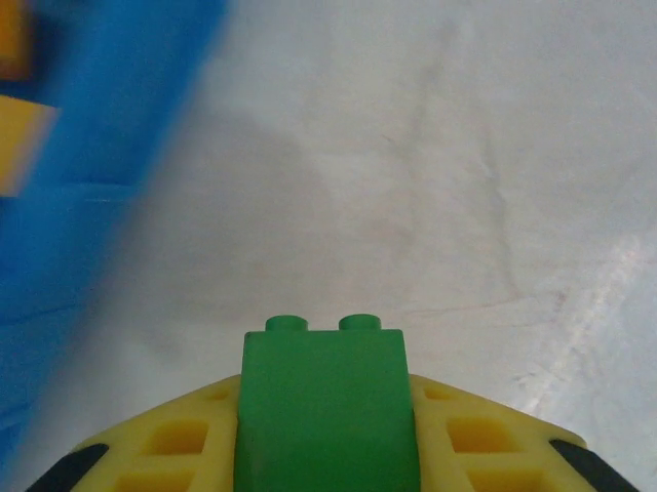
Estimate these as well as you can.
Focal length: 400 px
Query: From this vantage point, how far off is pixel (x=607, y=368) (cm)? A rough figure will do.
Result: 15
Query: Pixel (x=470, y=189) is how far from the camera (cm)? A rough figure will do.
Result: 15
Query: Compared with pixel (x=340, y=351), is pixel (x=303, y=298) farther from the camera? Yes or no?
Result: Yes.
Query: Estimate, in the real 3D scene, the distance from pixel (x=607, y=368) to pixel (x=493, y=192). [cm] A rough figure will do.
Result: 8
